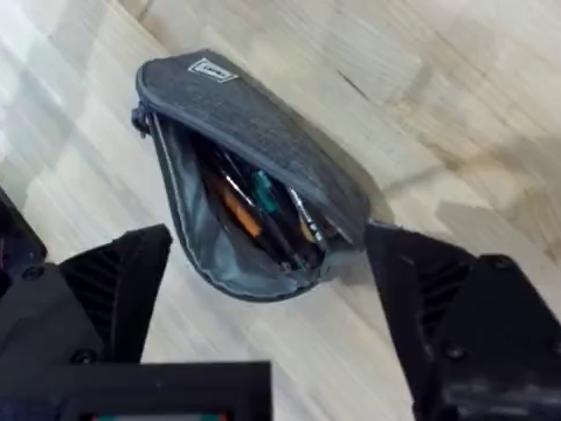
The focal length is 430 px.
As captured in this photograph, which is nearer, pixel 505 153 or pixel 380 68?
pixel 505 153

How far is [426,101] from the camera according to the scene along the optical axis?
0.319 m

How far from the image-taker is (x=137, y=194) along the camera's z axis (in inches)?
17.51

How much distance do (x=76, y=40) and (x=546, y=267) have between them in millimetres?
487

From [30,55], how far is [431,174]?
0.461m

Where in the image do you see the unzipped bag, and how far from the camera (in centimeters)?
[248, 129], 28.5 centimeters

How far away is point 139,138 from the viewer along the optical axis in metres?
0.435

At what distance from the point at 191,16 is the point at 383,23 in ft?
0.587

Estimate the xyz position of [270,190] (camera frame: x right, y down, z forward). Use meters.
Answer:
(-0.008, -0.016, 0.339)

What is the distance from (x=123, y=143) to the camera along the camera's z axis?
444 mm

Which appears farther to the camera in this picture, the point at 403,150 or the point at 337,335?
the point at 337,335

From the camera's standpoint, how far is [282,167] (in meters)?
0.272

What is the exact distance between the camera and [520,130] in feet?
0.976

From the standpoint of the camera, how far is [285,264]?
0.343 metres

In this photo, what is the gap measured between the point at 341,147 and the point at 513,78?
12.8cm

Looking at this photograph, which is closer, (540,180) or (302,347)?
(540,180)

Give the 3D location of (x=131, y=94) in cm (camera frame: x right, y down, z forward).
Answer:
(-15.3, -12.0, 43.2)

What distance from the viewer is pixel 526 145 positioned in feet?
0.975
